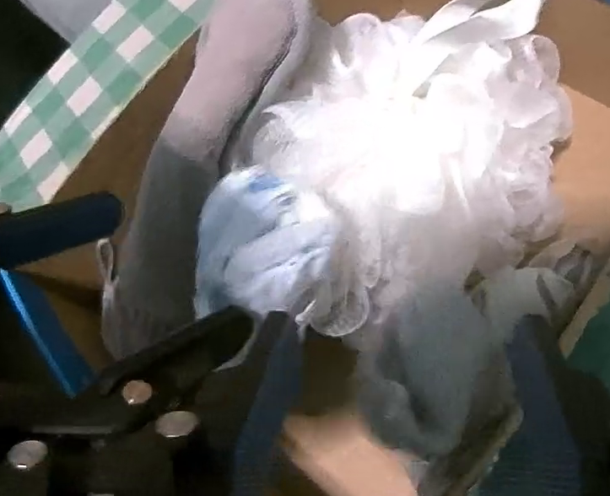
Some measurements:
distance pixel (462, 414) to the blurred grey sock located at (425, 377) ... 2 cm
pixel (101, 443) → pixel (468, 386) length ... 13 cm
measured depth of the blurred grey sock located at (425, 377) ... 19 cm
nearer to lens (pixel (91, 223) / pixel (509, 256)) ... pixel (91, 223)
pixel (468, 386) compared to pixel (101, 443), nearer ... pixel (101, 443)
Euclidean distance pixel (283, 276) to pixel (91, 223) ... 8 cm
